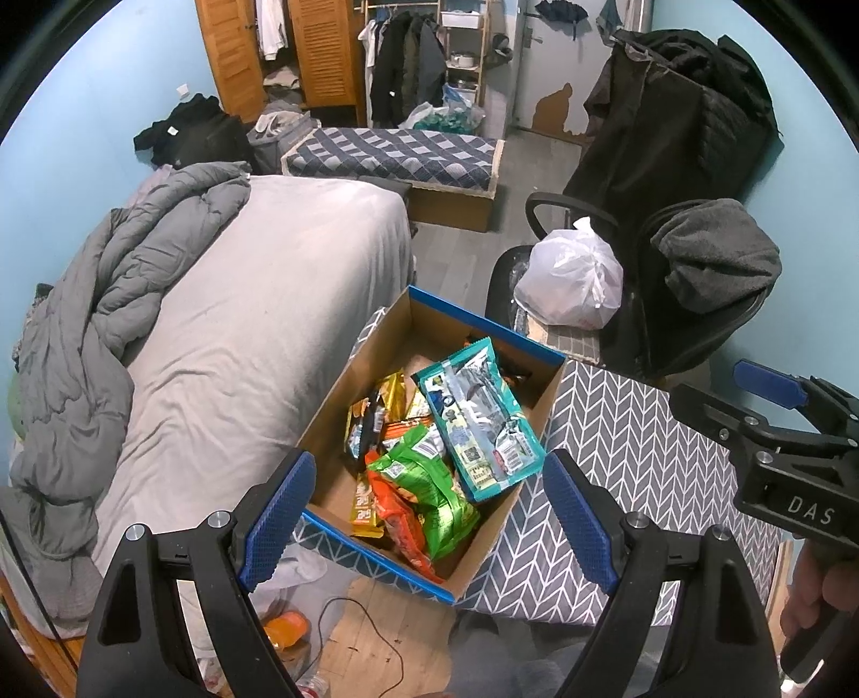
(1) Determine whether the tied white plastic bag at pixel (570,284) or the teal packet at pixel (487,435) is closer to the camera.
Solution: the teal packet
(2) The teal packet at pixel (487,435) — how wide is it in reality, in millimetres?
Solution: 87 mm
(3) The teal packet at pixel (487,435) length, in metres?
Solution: 0.151 m
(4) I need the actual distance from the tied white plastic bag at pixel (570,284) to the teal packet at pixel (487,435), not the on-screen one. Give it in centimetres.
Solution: 47.3 cm
